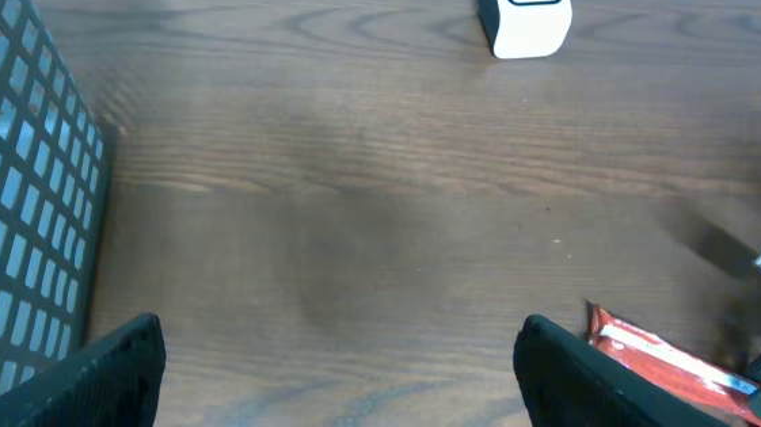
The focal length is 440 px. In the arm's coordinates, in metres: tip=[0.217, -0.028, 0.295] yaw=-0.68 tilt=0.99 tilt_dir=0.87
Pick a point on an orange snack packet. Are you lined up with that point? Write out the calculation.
Orange snack packet: at (688, 377)
Where the gripper would land if it went straight down: (323, 414)
Gap right in the picture ≈ 0.307 m
Gap up in the picture ≈ 0.028 m
Picture right, in the arm's axes = (cos(yaw), sin(yaw)) = (cos(-0.68), sin(-0.68)) = (0.778, -0.629)
Picture up, in the arm's axes = (-sin(yaw), cos(yaw)) = (0.629, 0.778)
Move = gap right × picture right + gap up × picture up = 0.307 × (0.778, -0.629) + 0.028 × (0.629, 0.778) = (0.256, -0.171) m
Goal = tip + move = (0.217, -0.028) + (0.256, -0.171) = (0.473, -0.199) m
Length of the move = √(0.256² + (-0.171)²) = 0.308 m
Lined up (within 0.02 m)? 0.308 ≥ 0.02, so no
